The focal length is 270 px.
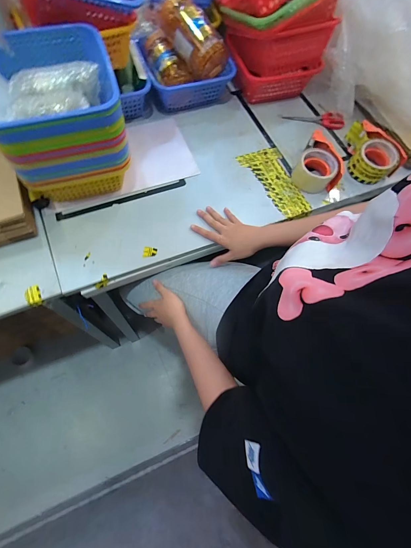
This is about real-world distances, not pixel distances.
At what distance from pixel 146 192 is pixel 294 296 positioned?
49.3 centimetres

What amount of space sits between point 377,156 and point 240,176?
1.122 ft

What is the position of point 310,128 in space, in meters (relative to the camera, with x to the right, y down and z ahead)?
(0.283, -0.394, 0.790)

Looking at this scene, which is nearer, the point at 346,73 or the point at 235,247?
the point at 235,247

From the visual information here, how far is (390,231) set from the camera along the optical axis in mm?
278

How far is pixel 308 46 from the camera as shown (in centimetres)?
71.5

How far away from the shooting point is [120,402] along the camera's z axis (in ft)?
3.660

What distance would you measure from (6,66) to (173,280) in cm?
50.4

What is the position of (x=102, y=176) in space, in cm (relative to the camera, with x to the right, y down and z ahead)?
(-21.7, -19.8, 55.4)

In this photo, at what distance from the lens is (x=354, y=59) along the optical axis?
2.147ft

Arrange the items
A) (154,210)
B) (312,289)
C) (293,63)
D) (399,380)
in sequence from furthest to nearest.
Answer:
(293,63), (154,210), (399,380), (312,289)

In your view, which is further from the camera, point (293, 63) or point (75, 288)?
point (293, 63)

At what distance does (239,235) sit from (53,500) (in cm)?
122.2

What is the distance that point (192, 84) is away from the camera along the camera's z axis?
69.6 cm

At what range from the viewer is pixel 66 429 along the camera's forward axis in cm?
106.4

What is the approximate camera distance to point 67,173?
19.94 inches

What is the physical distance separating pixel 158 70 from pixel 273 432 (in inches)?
33.28

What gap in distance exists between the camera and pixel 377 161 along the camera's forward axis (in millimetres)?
723

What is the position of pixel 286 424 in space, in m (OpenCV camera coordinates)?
(0.091, 0.174, 0.300)

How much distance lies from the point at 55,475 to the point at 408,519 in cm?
125.8

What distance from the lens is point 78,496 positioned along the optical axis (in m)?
0.937

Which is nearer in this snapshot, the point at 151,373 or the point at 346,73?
the point at 346,73

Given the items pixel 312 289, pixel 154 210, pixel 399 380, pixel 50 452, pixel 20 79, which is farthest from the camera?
pixel 50 452
